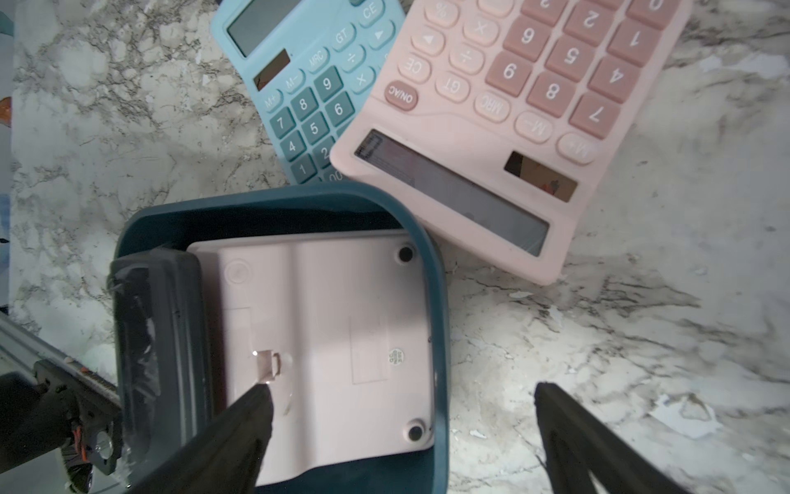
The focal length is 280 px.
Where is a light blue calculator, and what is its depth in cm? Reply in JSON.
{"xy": [305, 50], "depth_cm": 17.4}
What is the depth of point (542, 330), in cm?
15.7
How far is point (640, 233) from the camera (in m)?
0.140
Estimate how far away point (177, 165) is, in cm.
27.3
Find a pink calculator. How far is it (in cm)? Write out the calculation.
Position in the image: (486, 131)
Endpoints: (399, 34), (619, 145)
Size in pixels = sqrt((619 - 399)^2 + (145 - 34)^2) = 246 px
Real size: about 11.7 cm
Depth = focal length * real size / size in pixels = 280 * 11.7 / 246 = 13.3 cm
